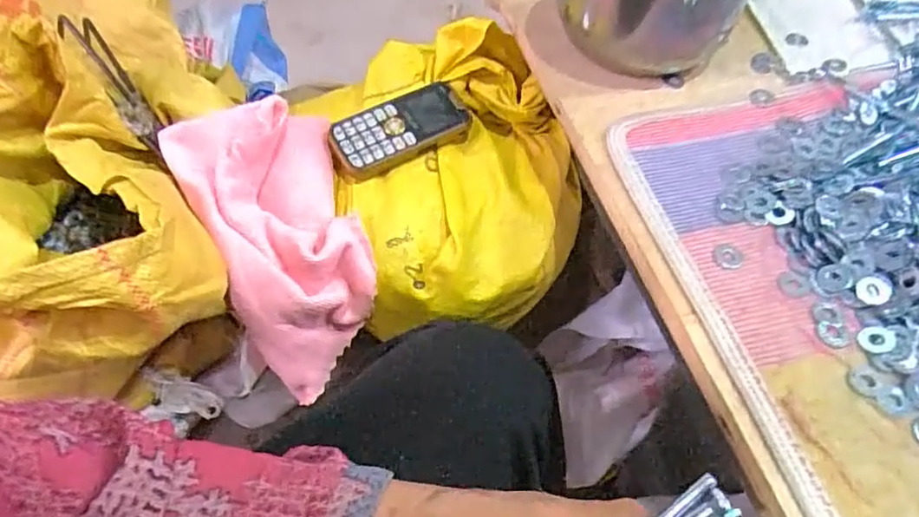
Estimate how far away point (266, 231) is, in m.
0.467
